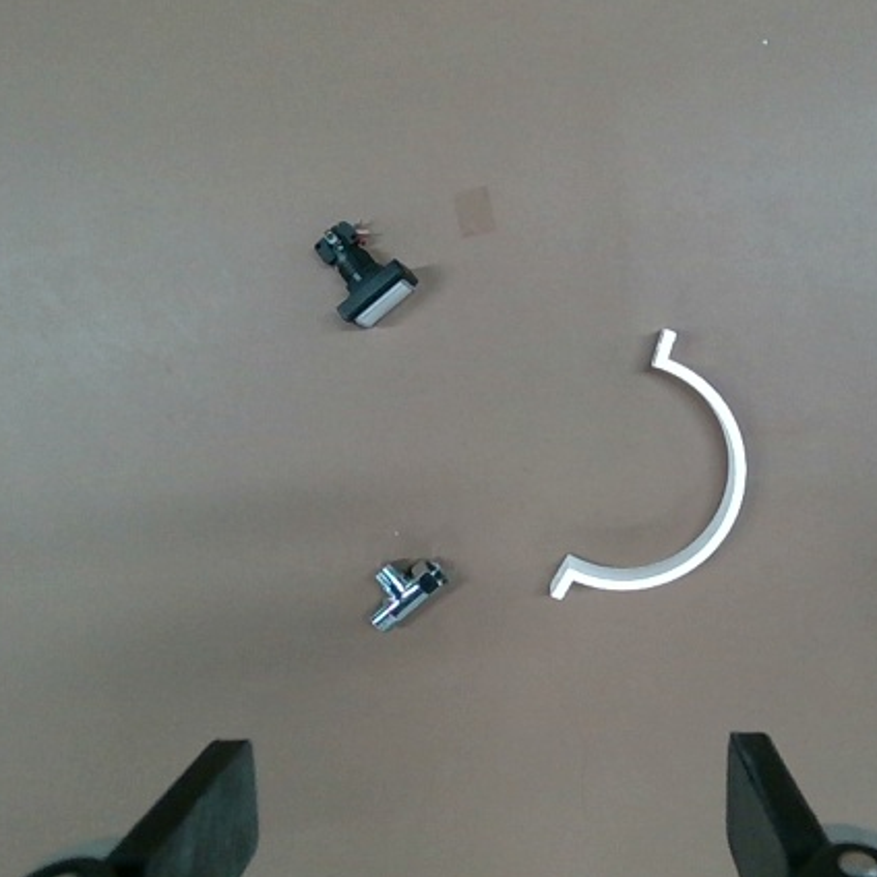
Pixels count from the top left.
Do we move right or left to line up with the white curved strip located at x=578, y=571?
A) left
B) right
B)

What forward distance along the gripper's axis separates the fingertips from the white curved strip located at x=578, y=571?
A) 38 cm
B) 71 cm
A)

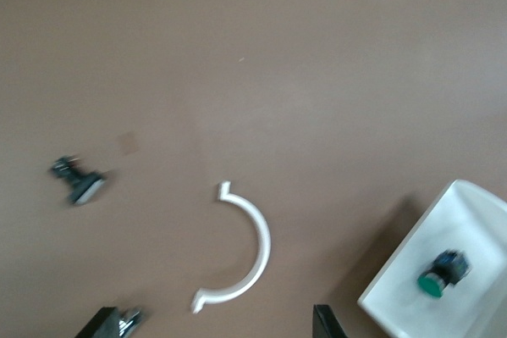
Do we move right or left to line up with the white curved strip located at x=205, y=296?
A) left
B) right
A)

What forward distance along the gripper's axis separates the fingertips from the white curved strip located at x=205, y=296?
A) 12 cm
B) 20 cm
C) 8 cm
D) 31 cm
D)

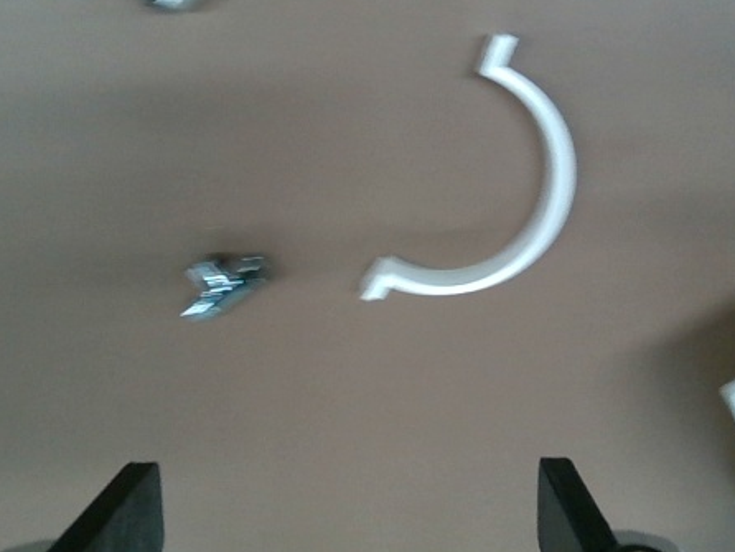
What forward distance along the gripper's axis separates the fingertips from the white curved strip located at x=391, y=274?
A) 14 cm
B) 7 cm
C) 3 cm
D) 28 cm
D)

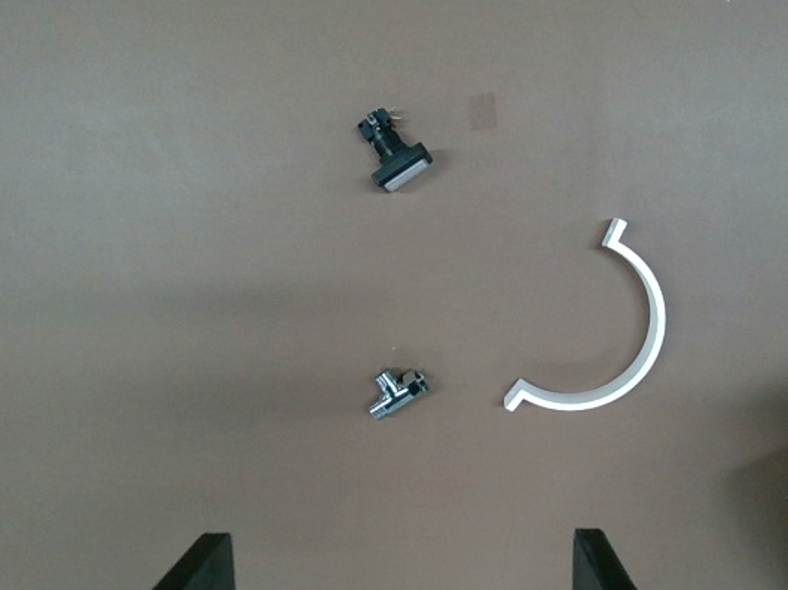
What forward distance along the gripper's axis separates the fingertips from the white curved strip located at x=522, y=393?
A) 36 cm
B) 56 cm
A)

